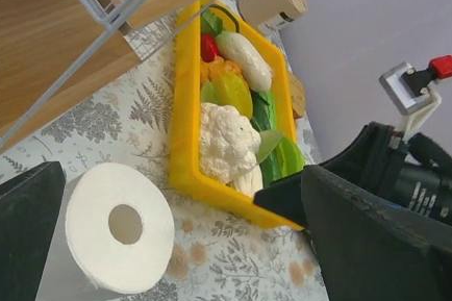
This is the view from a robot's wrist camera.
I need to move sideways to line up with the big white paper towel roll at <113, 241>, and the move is 5.6 cm left.
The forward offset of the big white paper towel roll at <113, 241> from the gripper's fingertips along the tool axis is 5.6 cm.
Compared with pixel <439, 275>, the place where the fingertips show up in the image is higher.
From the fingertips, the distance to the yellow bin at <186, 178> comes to 35.9 cm.
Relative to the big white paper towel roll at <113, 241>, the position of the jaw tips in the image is higher.
